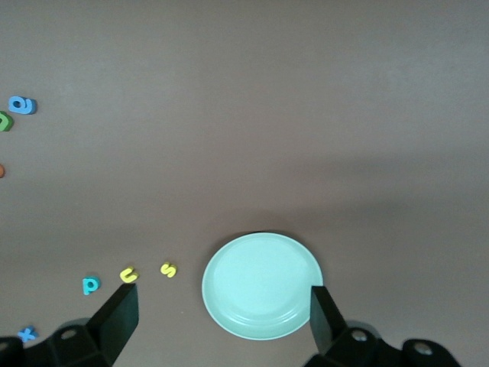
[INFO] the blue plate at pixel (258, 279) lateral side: right
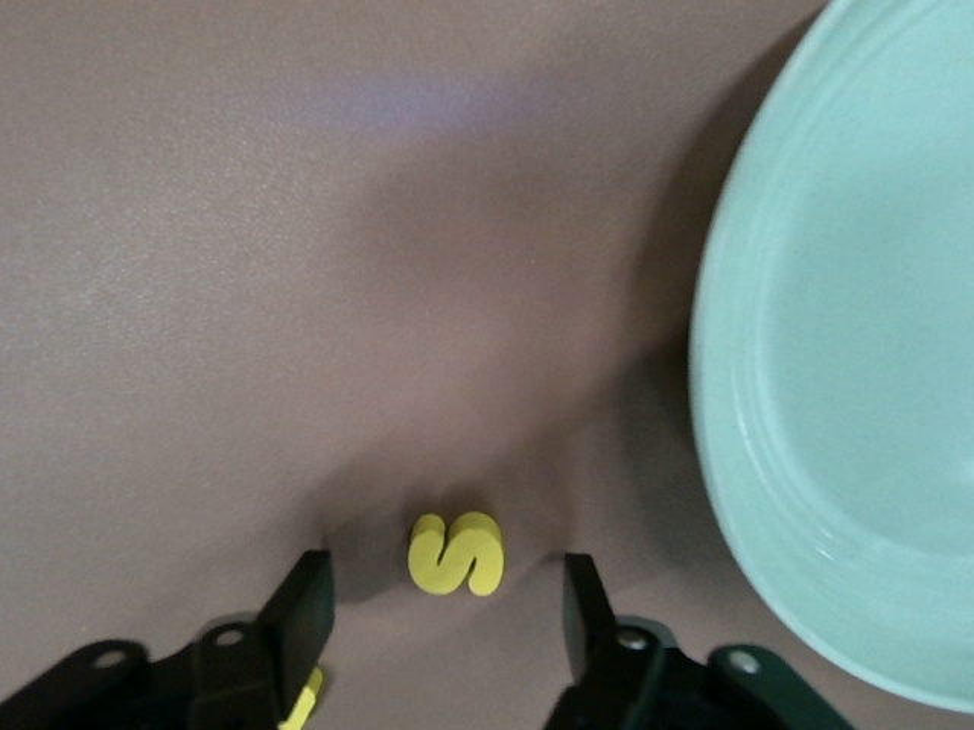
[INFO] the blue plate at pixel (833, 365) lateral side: right
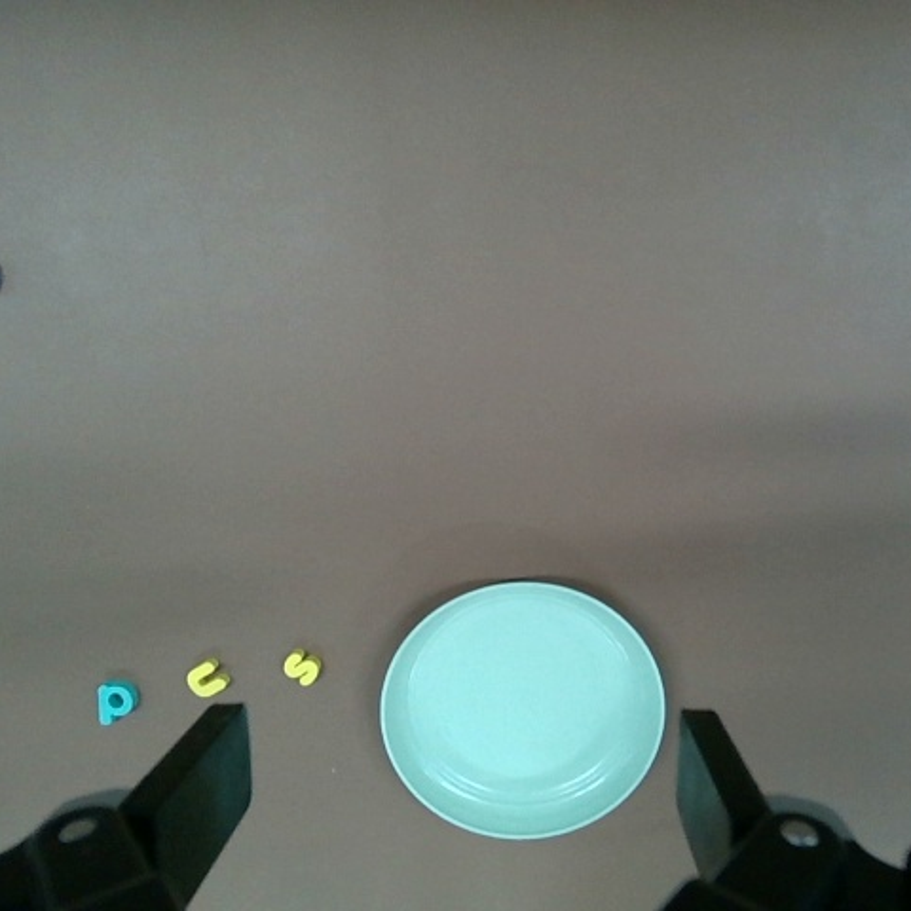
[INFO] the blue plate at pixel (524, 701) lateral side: right
